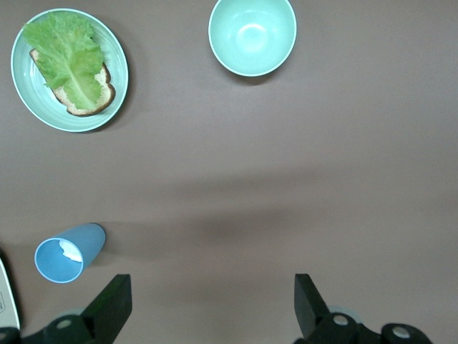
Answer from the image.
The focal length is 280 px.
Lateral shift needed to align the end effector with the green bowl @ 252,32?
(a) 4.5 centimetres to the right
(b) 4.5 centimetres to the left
a
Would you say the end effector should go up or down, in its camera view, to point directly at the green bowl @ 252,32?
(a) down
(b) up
b
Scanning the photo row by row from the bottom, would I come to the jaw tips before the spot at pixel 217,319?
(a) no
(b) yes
a
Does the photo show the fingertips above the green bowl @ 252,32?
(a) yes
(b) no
b
